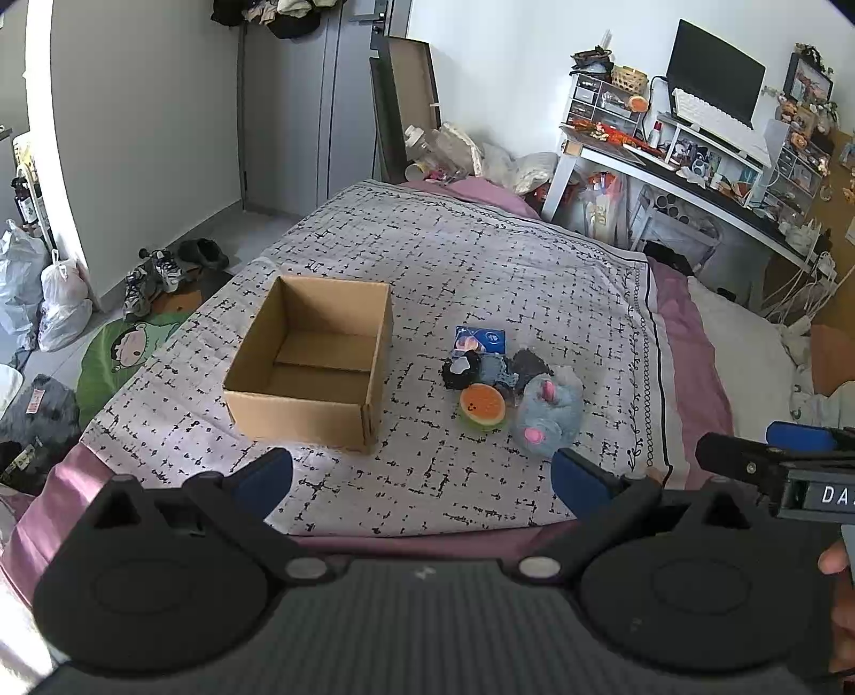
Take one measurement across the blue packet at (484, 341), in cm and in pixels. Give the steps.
Physical size ~ 7.0 cm
Endpoints: (455, 341), (505, 341)
Size in the image = 505 - 455 = 50 px
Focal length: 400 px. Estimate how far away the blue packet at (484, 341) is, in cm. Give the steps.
Depth = focal length * physical size / size in the image = 400 * 7.0 / 50 = 56.0 cm
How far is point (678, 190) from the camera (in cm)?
77.5
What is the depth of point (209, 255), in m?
1.389
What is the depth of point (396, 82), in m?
0.931
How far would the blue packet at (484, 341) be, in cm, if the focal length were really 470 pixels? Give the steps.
Depth = focal length * physical size / size in the image = 470 * 7.0 / 50 = 65.8 cm
